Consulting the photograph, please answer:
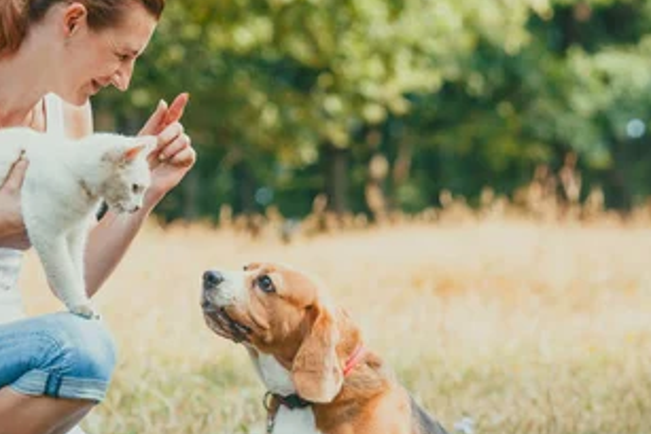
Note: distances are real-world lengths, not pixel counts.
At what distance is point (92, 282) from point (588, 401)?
3.51 meters

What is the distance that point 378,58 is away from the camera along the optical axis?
2118cm

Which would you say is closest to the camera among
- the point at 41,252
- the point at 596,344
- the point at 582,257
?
the point at 41,252

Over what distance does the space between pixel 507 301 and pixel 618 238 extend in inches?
125

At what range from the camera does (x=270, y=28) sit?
2006 cm

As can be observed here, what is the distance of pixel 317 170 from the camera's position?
39.3 meters

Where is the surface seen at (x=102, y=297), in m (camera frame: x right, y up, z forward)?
(-1.56, -0.56, 10.23)

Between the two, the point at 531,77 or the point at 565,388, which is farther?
the point at 531,77

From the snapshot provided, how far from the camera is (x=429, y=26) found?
20072 mm

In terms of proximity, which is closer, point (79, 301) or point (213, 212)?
point (79, 301)

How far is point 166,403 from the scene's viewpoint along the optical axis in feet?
23.1

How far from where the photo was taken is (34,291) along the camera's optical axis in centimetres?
1038

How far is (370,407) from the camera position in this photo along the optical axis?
4.31 metres

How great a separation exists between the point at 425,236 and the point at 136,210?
9.80 meters

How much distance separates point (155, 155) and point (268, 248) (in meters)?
9.38

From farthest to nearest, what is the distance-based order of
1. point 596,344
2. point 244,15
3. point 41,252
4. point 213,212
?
point 213,212
point 244,15
point 596,344
point 41,252

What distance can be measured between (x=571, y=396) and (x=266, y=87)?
677 inches

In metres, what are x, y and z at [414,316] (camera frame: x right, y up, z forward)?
(0.59, -0.66, 9.76)

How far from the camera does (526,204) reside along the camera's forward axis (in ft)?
51.6

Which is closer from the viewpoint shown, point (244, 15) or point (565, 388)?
point (565, 388)

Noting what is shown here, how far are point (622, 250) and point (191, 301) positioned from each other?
4.81m

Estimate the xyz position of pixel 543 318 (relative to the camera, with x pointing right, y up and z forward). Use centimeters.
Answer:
(152, -71, 1025)

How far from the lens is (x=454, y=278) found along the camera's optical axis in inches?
466
